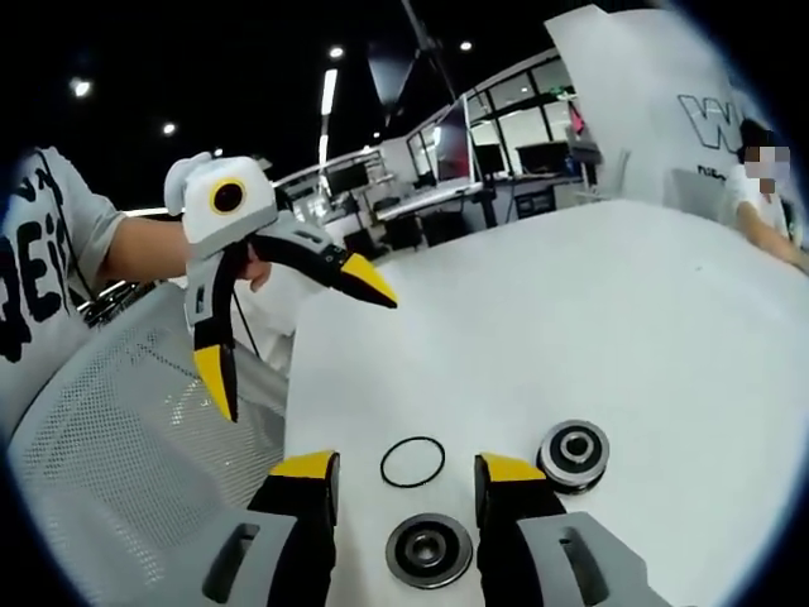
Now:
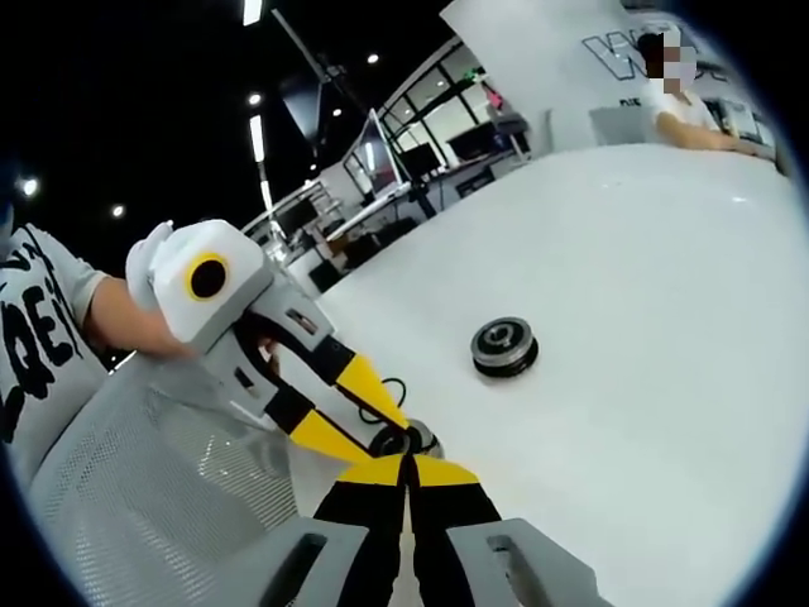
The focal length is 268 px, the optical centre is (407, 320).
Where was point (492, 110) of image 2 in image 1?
[571, 132]
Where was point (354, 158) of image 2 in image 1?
[419, 137]
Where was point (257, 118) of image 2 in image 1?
[333, 72]
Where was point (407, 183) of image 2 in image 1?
[479, 184]
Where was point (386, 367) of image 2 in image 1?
[423, 418]
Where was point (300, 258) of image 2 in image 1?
[339, 220]
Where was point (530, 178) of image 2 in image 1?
[606, 220]
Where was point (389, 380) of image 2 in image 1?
[425, 439]
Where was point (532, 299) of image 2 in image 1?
[607, 392]
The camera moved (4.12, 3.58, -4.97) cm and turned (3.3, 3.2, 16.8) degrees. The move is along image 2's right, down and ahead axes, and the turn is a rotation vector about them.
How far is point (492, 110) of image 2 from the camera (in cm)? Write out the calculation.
In image 1: (571, 132)
Lens distortion: too large to triangulate
Depth ≈ 167.0 cm
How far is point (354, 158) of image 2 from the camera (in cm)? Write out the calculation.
In image 1: (419, 137)
Lens distortion: too large to triangulate
Depth ≈ 404.1 cm
